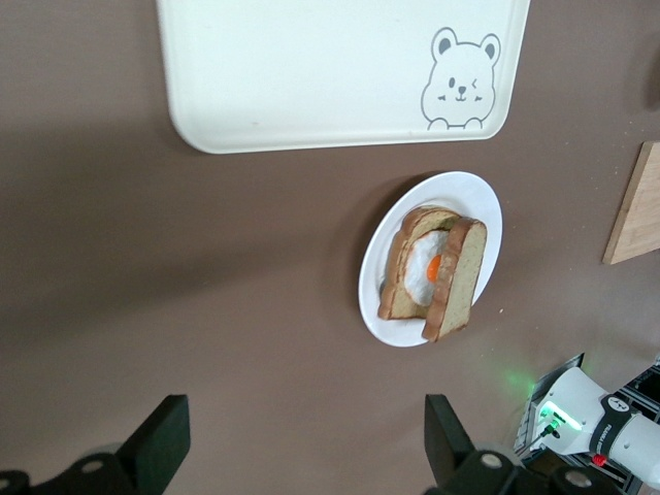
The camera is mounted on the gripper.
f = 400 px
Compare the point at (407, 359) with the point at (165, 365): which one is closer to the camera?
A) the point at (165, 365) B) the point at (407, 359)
A) the point at (165, 365)
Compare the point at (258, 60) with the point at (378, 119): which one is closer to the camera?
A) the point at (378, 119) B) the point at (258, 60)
B) the point at (258, 60)
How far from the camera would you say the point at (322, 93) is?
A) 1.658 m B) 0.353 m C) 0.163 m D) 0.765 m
B) 0.353 m
